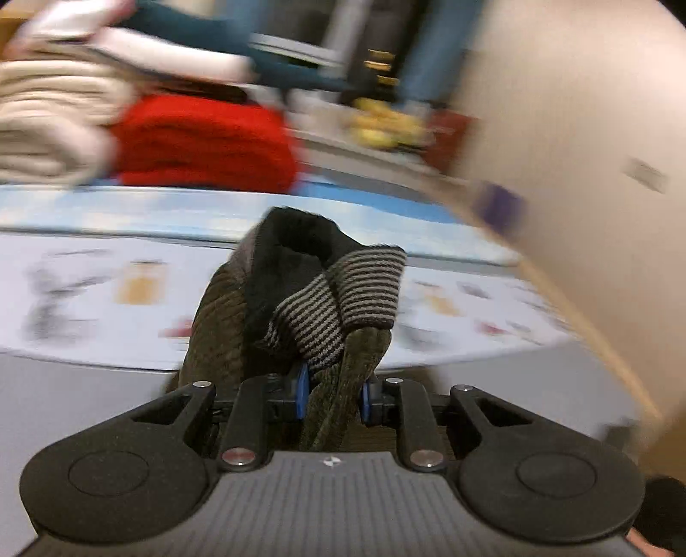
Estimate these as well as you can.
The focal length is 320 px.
distance the red knit at (201,136) to the point at (163,370): 0.633 m
distance the point at (321,31) to the point at (135,261): 2.105 m
distance the point at (425,132) to the point at (173,145): 1.367 m
distance the point at (401,22) to the point at (549,67): 1.219 m
the red knit at (201,136) distance from viewpoint: 0.717 m
estimated depth of the point at (401,22): 1.728 m
the point at (135,261)/the point at (173,145) farther from lens: The point at (173,145)
